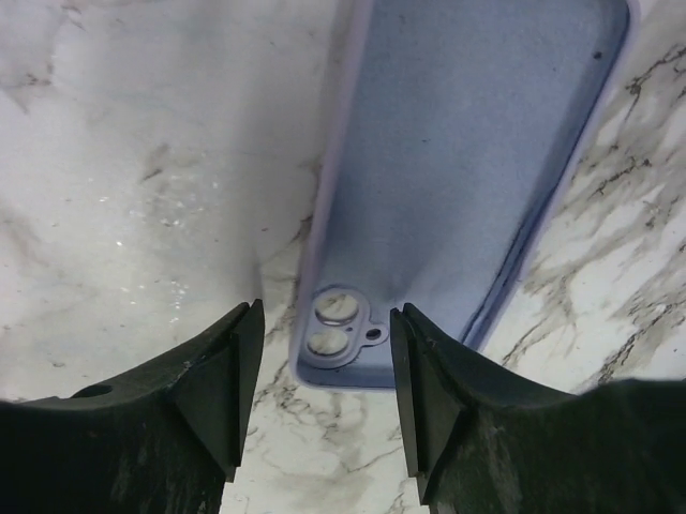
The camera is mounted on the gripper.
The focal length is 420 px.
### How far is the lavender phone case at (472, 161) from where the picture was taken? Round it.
around 14cm

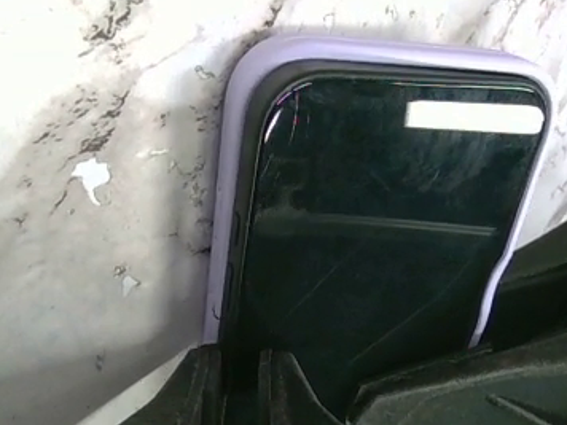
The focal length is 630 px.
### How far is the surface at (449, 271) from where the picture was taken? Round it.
around 16cm

